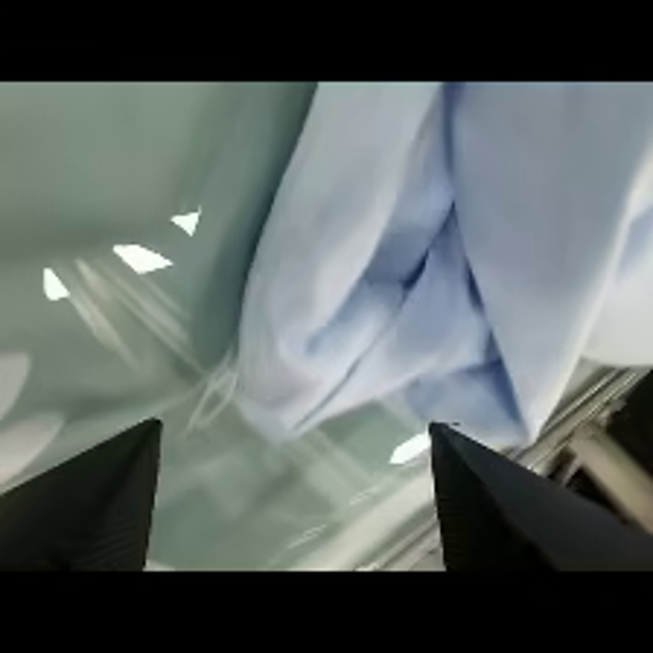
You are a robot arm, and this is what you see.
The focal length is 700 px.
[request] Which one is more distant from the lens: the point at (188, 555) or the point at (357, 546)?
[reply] point at (357, 546)
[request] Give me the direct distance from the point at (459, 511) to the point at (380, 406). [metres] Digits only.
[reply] 0.177
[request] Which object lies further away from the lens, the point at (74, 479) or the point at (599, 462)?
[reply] point at (599, 462)
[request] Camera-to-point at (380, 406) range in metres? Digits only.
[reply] 0.279
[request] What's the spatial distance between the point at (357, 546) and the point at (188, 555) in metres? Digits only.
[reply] 0.135
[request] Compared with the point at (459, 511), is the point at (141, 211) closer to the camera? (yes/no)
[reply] No
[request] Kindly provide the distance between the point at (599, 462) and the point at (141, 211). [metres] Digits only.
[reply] 0.446
